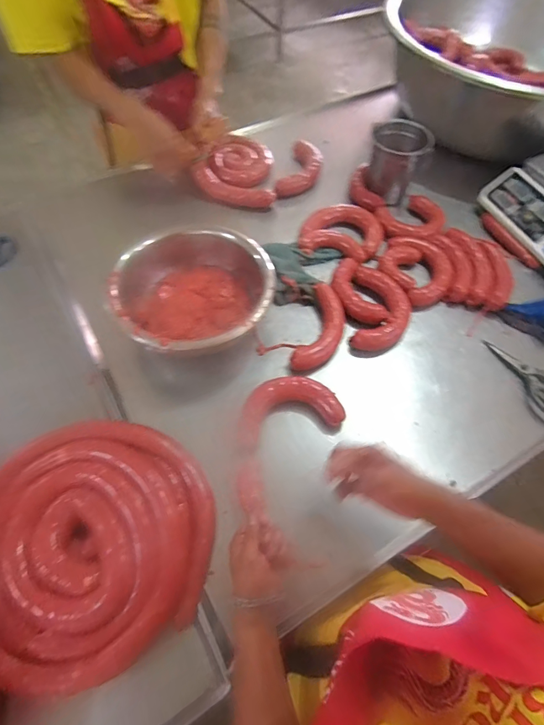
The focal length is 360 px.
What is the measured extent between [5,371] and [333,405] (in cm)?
60.1

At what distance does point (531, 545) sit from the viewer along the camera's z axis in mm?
382

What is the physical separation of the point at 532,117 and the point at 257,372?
865mm

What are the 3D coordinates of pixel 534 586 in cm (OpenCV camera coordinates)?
(28.1, 24.0, 37.8)

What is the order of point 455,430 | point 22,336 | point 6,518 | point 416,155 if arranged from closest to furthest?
point 6,518, point 455,430, point 22,336, point 416,155

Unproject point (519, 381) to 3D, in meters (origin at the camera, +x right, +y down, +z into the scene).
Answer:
(0.453, 0.037, 0.671)

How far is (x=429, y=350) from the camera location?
0.715 metres

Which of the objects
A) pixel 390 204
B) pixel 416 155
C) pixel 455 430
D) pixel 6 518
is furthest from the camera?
pixel 390 204

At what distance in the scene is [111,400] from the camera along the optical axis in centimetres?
62.4

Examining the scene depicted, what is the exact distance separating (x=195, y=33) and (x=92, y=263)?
57.8 centimetres

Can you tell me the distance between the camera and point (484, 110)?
0.920 metres

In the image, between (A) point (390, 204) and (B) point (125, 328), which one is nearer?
(B) point (125, 328)

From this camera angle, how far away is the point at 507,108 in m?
0.882

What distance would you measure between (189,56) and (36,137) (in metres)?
1.723

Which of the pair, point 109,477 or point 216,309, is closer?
point 109,477

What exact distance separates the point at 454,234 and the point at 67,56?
88.5 cm

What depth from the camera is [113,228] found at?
851 mm

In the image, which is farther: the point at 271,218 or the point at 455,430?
the point at 271,218

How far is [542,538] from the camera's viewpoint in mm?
378

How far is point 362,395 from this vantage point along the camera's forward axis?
771 mm

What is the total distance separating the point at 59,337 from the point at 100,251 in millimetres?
227

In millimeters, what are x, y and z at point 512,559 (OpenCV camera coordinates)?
(264, 218, 391)

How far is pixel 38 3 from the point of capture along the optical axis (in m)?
0.735
